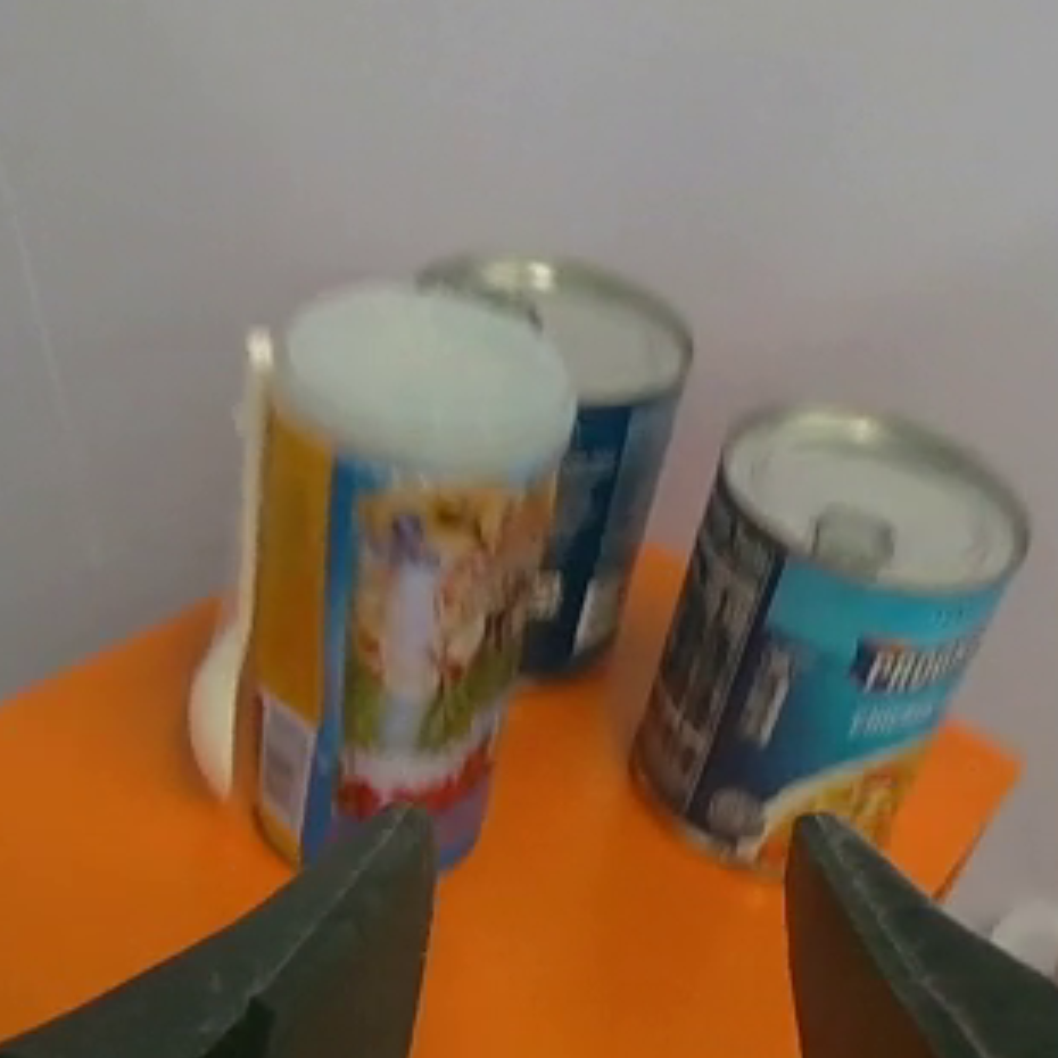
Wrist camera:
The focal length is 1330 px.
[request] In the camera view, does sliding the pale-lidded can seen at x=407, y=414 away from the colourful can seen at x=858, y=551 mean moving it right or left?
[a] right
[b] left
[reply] [b]
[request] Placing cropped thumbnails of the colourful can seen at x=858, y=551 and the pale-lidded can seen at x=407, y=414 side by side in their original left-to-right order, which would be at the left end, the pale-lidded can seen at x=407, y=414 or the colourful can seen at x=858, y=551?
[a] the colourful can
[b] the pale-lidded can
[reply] [b]
